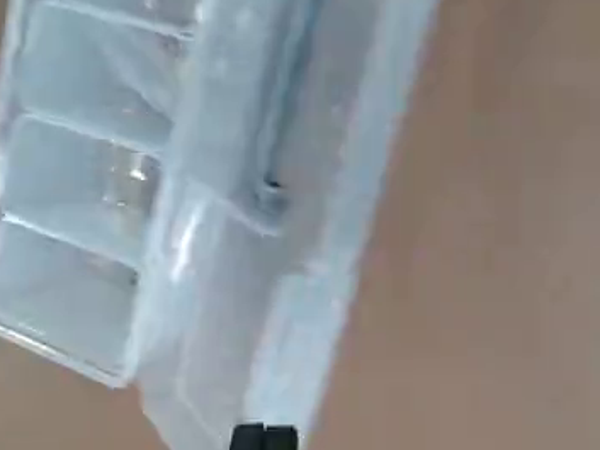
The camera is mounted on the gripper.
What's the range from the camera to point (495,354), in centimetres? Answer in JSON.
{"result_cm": 35.9}
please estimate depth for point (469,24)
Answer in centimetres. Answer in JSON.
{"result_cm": 33.9}
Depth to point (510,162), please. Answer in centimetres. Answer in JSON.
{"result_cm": 34.2}
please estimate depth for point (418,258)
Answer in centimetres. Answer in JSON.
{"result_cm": 36.6}
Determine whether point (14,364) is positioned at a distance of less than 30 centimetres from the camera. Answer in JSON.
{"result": false}
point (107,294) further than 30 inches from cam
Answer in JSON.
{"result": false}
